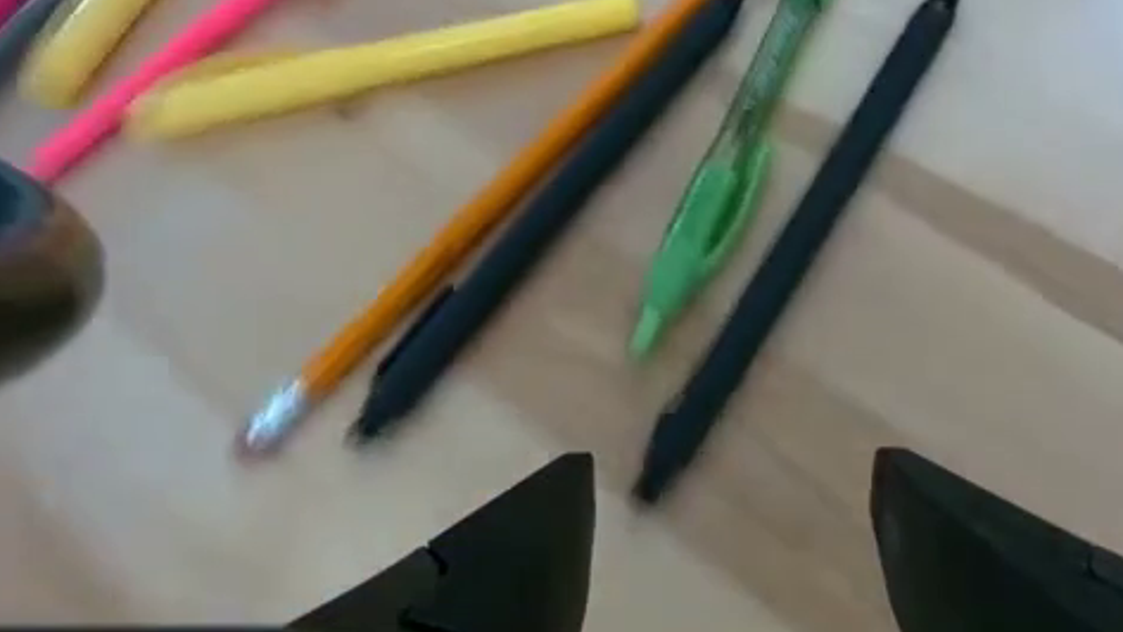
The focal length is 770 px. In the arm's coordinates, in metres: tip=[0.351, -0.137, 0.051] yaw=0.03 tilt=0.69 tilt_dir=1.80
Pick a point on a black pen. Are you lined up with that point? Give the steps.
Black pen: pixel (687, 421)
Where the gripper would land if lowered vertically: (760, 530)
Error right in the image ~ -0.014 m
Error up in the image ~ 0.022 m
Image right, in the arm's axes = (cos(yaw), sin(yaw)) = (cos(0.03), sin(0.03)) = (1.000, 0.030)
Image up, in the arm's axes = (-sin(yaw), cos(yaw)) = (-0.030, 1.000)
Move = error right * image right + error up * image up = -0.014 * (1.000, 0.030) + 0.022 * (-0.030, 1.000) = (-0.015, 0.022) m
Goal = tip + move = (0.351, -0.137) + (-0.015, 0.022) = (0.336, -0.115) m
Length of the move = sqrt((-0.015)**2 + 0.022**2) = 0.027 m
Lined up (within 0.02 m)? 0.027 >= 0.02, so no
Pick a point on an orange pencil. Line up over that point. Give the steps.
Orange pencil: pixel (307, 390)
Where the gripper would land if lowered vertically: (760, 530)
Error right in the image ~ -0.103 m
Error up in the image ~ 0.032 m
Image right, in the arm's axes = (cos(yaw), sin(yaw)) = (cos(0.03), sin(0.03)) = (1.000, 0.030)
Image up, in the arm's axes = (-sin(yaw), cos(yaw)) = (-0.030, 1.000)
Move = error right * image right + error up * image up = -0.103 * (1.000, 0.030) + 0.032 * (-0.030, 1.000) = (-0.104, 0.029) m
Goal = tip + move = (0.351, -0.137) + (-0.104, 0.029) = (0.247, -0.108) m
Length of the move = sqrt((-0.104)**2 + 0.029**2) = 0.108 m
Lined up before moving (within 0.02 m)? 0.108 >= 0.02, so no
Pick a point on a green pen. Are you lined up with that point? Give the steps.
Green pen: pixel (718, 205)
Where the gripper would land if lowered vertically: (760, 530)
Error right in the image ~ -0.006 m
Error up in the image ~ 0.072 m
Image right, in the arm's axes = (cos(yaw), sin(yaw)) = (cos(0.03), sin(0.03)) = (1.000, 0.030)
Image up, in the arm's axes = (-sin(yaw), cos(yaw)) = (-0.030, 1.000)
Move = error right * image right + error up * image up = -0.006 * (1.000, 0.030) + 0.072 * (-0.030, 1.000) = (-0.008, 0.072) m
Goal = tip + move = (0.351, -0.137) + (-0.008, 0.072) = (0.343, -0.065) m
Length of the move = sqrt((-0.008)**2 + 0.072**2) = 0.072 m
Lined up (within 0.02 m)? 0.072 >= 0.02, so no
